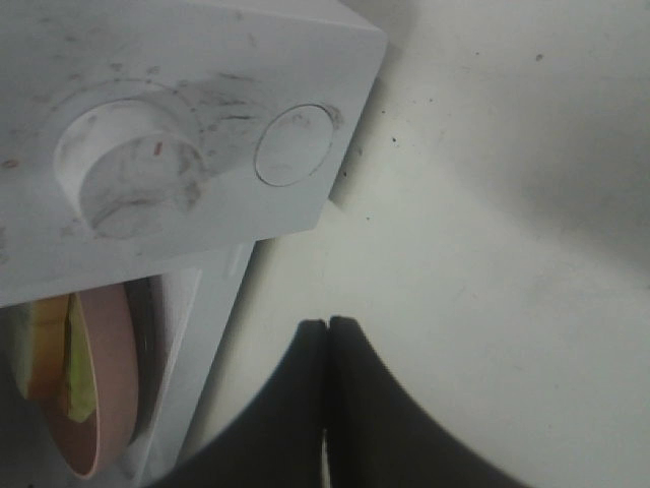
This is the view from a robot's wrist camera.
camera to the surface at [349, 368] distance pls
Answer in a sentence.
The surface at [349, 368] is at a depth of 9.2 centimetres.
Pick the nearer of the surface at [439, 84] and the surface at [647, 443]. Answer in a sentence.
From the camera's viewpoint, the closer of the surface at [439, 84] and the surface at [647, 443] is the surface at [647, 443].
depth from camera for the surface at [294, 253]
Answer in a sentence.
The depth of the surface at [294, 253] is 27.7 centimetres.
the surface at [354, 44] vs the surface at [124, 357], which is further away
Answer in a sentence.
Comparing the surface at [124, 357] and the surface at [354, 44], the more distant object is the surface at [124, 357].
